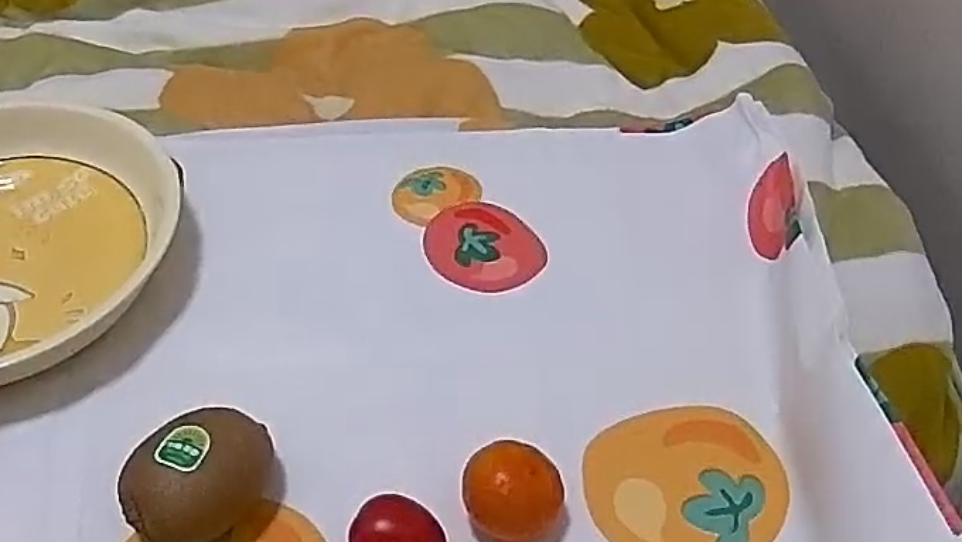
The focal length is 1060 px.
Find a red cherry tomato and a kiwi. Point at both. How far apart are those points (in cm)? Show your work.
Red cherry tomato: at (395, 535), depth ≈ 38.8 cm
Kiwi: at (200, 474), depth ≈ 38.9 cm
Gap in the image plane ≈ 7.6 cm
Depth gap = 38.9 - 38.8 = 0.1 cm
Distance = √(gap in the image plane² + depth gap²) = √(7.6² + 0.1²) = 7.6 cm
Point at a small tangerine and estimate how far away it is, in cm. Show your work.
Location: (514, 494)
Opposite edges: (461, 494), (563, 494)
Apparent size = 563 - 461 = 102 px
Real size ≈ 3.9 cm
Depth = focal length × real size / apparent size = 1060 × 3.9 / 102 = 40.5 cm
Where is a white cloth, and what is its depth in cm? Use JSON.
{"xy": [323, 321], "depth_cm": 48.6}
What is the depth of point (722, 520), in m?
0.41
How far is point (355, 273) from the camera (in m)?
0.51
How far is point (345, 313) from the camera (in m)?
0.49
